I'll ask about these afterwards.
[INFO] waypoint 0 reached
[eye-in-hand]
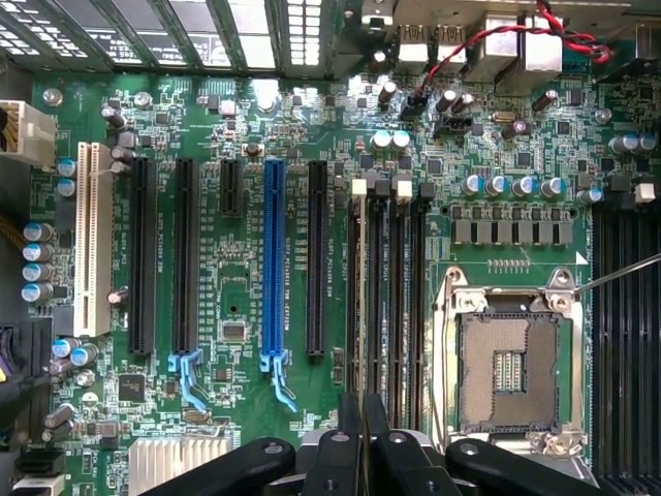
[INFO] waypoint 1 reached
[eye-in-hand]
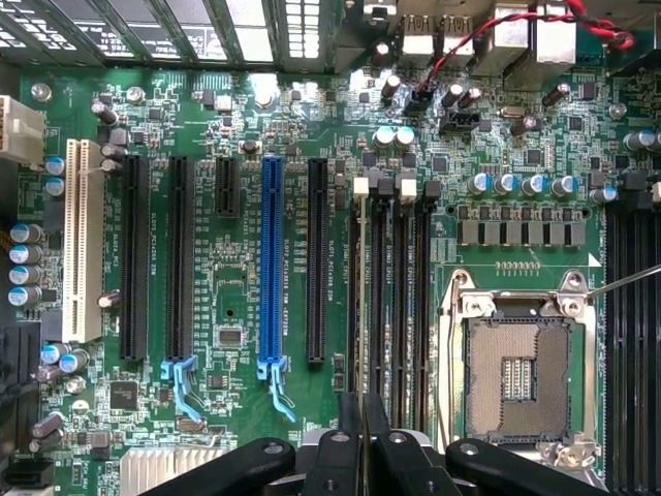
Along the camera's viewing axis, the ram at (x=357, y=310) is 18.9 centimeters out.
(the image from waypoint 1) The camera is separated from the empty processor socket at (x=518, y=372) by 19.2 centimeters.
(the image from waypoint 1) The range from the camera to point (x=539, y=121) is 19.6 centimeters.
